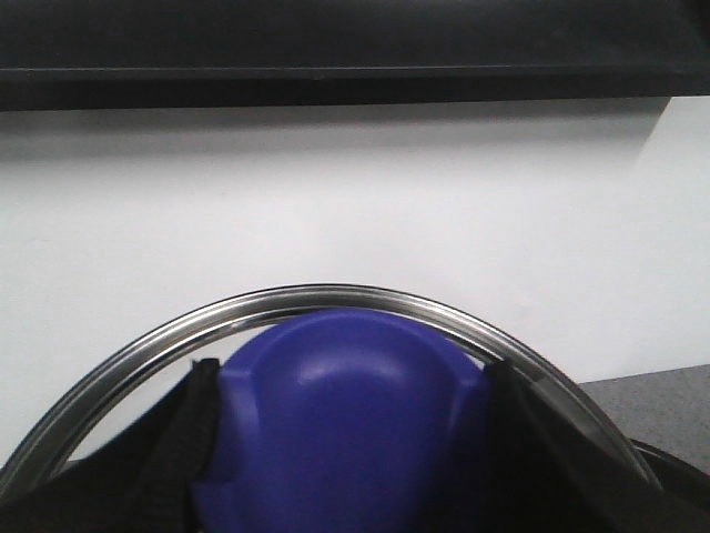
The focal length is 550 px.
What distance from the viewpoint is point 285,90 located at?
0.316 m

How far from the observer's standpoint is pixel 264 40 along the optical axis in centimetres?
31.6

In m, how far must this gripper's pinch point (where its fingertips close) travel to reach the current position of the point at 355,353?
0.010

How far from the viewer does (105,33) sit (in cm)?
29.9

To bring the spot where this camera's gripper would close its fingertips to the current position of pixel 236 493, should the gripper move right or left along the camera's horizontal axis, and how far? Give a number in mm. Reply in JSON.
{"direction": "left", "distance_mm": 20}

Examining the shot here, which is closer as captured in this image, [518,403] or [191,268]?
[518,403]

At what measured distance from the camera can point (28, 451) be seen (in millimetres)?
144

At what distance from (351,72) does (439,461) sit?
0.256 metres

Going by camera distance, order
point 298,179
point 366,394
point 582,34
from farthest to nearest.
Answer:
1. point 298,179
2. point 582,34
3. point 366,394

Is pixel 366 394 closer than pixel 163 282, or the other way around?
pixel 366 394

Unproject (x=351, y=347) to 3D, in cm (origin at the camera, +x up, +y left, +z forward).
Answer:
(-2.2, 0.1, 11.8)

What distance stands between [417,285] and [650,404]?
272 mm

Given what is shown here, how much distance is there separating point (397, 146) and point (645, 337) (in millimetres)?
334

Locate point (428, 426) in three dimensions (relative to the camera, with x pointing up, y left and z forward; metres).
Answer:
(-0.037, -0.015, 0.110)

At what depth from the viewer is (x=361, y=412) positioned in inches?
4.43

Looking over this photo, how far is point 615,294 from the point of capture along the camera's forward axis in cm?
51.8

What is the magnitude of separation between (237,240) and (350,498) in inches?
12.90

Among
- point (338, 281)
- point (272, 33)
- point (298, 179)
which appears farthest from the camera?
point (338, 281)

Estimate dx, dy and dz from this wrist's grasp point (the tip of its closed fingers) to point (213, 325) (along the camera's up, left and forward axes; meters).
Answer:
(0.007, 0.045, 0.057)

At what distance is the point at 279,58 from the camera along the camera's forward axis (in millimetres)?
314

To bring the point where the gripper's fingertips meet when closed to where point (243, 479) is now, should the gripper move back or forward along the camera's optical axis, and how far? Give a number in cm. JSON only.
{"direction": "back", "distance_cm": 1.8}

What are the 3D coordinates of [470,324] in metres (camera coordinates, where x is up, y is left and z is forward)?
(-0.027, -0.039, 0.183)

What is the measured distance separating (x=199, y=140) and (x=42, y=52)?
11.2cm

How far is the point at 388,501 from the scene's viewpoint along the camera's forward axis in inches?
4.18

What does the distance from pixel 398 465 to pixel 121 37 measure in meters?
0.282

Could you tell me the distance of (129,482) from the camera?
0.264 feet

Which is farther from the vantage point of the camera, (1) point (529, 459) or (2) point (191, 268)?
(2) point (191, 268)
